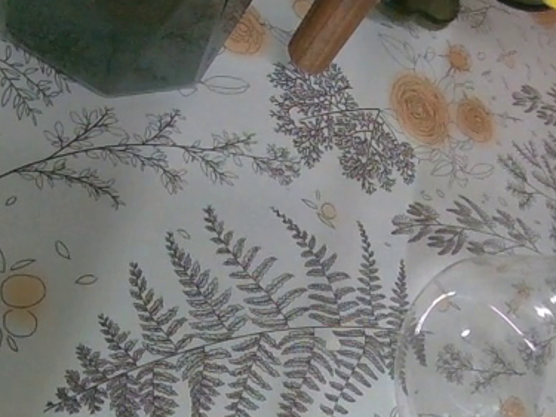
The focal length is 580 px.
Which is the more faraway one, the surface at column 98, row 309 or the surface at column 328, row 328? The surface at column 328, row 328 lies farther out.
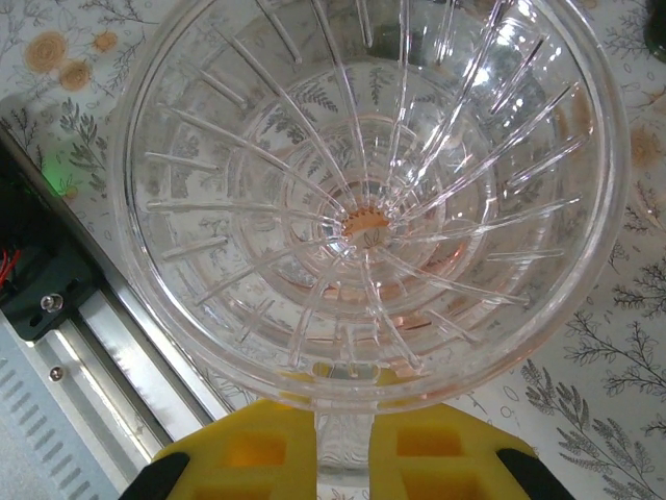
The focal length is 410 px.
Which is the more faraway one, the surface at column 592, row 388 or the surface at column 109, row 233? The surface at column 109, row 233 lies farther out.
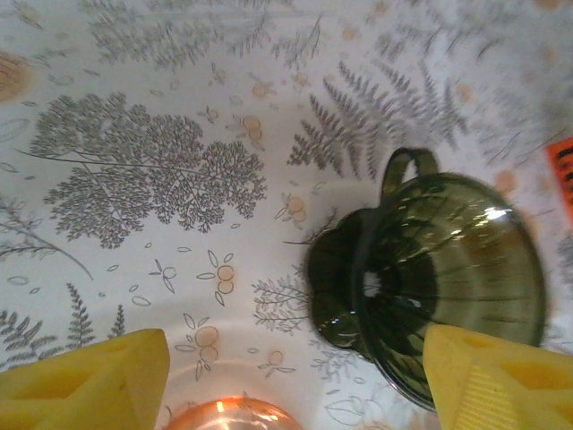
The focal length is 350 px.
Which is the more faraway one, the surface at column 513, row 135 or the surface at column 144, row 90? The surface at column 513, row 135 lies farther out.
